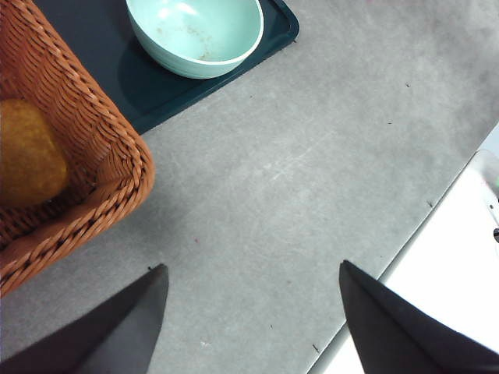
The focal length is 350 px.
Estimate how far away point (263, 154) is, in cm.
35.2
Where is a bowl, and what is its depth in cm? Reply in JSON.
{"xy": [196, 35], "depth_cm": 36.0}
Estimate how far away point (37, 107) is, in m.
0.276
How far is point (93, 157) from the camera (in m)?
0.266
